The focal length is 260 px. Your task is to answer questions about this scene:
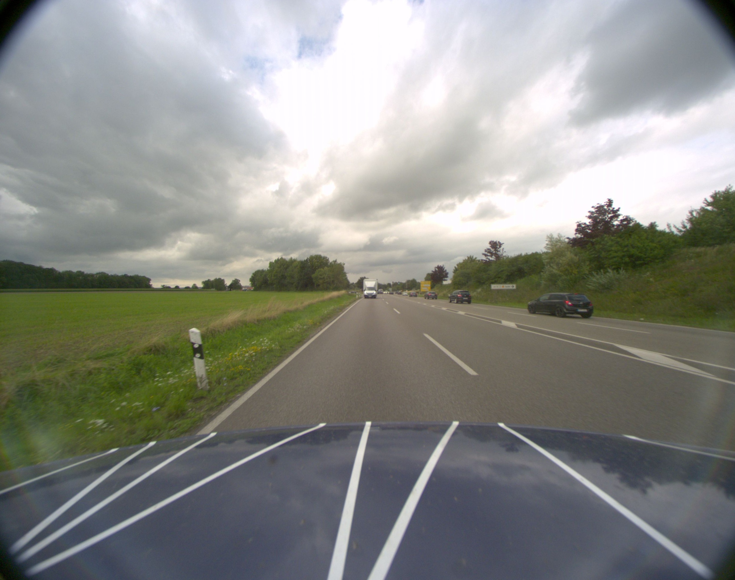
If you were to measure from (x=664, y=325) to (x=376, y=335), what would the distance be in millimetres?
14407

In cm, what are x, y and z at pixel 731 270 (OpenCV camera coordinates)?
(2119, -131, 1509)

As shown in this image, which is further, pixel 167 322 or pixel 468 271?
pixel 468 271

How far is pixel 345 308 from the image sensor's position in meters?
22.4

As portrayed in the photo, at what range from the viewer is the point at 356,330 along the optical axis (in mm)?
10423

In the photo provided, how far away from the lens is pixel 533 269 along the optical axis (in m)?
33.1

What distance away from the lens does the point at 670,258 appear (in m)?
19.3

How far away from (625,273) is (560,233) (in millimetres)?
7670

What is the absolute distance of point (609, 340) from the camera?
27.1 feet

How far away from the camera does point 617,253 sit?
855 inches

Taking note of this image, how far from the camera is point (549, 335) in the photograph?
356 inches

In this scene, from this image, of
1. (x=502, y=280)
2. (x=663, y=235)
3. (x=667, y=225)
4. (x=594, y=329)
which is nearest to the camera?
(x=594, y=329)

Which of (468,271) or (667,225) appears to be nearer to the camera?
(667,225)

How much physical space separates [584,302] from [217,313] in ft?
73.1

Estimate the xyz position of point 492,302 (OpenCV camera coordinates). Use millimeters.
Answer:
(15658, 1174, 32567)

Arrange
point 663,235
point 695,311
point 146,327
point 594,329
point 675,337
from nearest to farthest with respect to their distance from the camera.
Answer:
point 675,337 < point 594,329 < point 146,327 < point 695,311 < point 663,235

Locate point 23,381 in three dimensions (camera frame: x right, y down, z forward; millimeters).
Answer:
(-6299, 1602, 4700)

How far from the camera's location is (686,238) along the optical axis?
73.5ft

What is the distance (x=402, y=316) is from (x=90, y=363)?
497 inches

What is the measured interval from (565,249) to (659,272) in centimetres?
793

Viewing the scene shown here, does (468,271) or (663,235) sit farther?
(468,271)

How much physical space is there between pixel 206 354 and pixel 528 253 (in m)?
38.0

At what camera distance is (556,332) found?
387 inches
